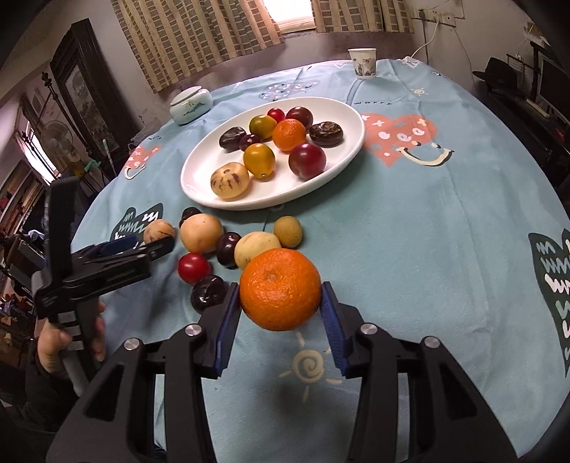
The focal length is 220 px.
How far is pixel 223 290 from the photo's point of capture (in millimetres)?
173

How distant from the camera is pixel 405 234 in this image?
170mm

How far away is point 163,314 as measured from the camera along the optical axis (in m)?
0.188

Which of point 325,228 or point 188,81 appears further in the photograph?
point 188,81

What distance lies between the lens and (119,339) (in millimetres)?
178

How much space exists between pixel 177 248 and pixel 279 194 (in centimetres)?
14.0

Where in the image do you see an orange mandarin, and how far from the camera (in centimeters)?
[280, 289], 10.3 centimeters

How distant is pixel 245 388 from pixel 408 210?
20.7cm

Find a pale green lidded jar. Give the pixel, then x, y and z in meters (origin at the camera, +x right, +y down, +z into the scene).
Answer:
(190, 103), at (-0.256, -0.363, 0.497)

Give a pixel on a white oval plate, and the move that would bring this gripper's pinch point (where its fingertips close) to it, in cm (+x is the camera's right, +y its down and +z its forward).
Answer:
(199, 181), offset (-11.6, -10.8, 15.5)

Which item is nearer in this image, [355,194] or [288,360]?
[288,360]

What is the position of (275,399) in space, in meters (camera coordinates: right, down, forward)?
(-0.005, 0.116, 0.120)

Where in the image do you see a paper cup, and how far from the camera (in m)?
[363,62], 0.383 m

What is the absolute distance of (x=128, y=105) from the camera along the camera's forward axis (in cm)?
118.4

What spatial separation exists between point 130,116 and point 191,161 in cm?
164.1

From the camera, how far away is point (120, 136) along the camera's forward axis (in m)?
1.240

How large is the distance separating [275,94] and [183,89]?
1067mm

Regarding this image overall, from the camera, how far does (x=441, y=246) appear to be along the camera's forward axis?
0.496ft

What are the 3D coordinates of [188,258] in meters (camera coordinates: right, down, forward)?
(-0.087, 0.023, 0.190)

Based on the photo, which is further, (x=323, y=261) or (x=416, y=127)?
(x=416, y=127)

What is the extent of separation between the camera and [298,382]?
0.125 meters
